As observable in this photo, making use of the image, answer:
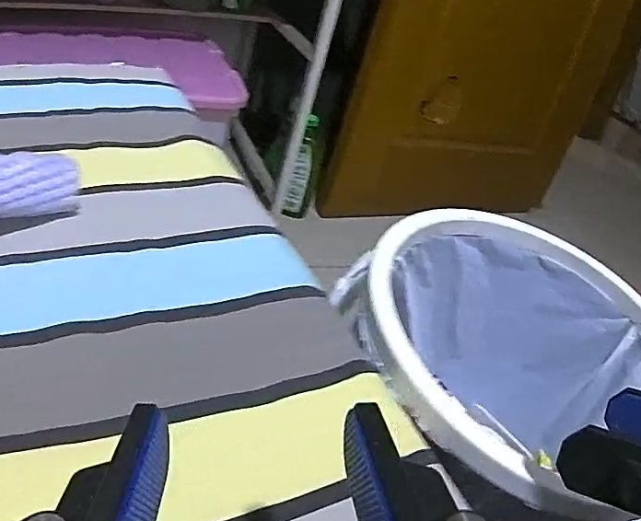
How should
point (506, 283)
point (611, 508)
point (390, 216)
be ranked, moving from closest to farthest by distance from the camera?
point (611, 508) → point (506, 283) → point (390, 216)

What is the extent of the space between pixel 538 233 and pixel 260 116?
3.464ft

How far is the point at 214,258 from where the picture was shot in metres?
0.288

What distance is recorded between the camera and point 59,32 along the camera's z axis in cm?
100.8

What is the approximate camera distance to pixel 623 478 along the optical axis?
0.127 meters

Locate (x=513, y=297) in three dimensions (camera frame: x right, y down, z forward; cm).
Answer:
(15.1, 2.8, 42.4)

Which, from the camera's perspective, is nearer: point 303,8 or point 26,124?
point 26,124

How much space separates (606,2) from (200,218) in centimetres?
146.5

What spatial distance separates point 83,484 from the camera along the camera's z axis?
8.6 centimetres

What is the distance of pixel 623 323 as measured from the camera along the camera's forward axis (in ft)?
1.261

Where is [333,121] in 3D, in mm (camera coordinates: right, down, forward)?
(33, -311, 1243)

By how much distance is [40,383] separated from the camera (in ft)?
0.648

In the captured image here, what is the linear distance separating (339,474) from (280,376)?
2.03 inches

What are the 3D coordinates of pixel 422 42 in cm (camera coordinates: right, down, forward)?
(22.1, -45.5, 111.9)

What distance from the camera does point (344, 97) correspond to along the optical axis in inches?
47.91

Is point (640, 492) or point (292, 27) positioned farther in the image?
point (292, 27)

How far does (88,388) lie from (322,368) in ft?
0.333

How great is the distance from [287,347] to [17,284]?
12.8 cm

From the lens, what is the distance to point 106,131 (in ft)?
1.173

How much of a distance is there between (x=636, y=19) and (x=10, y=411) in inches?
122.45

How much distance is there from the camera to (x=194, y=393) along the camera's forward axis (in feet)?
0.717

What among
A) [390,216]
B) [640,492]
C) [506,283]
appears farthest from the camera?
[390,216]

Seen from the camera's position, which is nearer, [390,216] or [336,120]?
[336,120]
